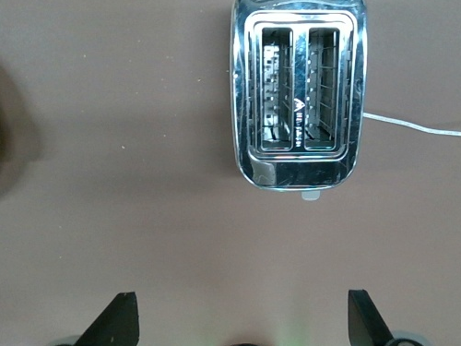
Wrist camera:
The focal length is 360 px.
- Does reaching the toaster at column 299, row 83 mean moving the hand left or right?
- Right.
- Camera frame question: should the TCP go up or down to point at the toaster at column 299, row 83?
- Up.
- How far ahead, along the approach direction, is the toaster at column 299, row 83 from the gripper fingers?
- About 26.2 cm.
